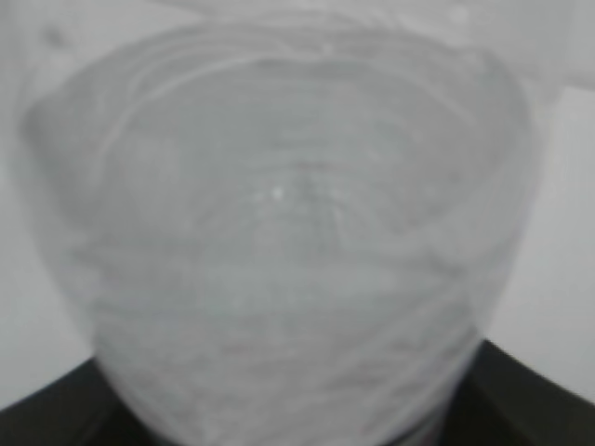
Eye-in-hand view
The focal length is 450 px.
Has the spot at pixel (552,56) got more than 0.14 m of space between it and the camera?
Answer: yep
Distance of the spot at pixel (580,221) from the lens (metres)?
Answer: 0.246 m
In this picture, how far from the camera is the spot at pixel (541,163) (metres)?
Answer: 0.281 m
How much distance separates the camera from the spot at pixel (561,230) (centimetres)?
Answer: 24.2 cm
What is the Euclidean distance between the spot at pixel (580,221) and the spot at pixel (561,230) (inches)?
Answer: 0.5 in
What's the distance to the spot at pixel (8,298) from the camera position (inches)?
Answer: 8.9 in
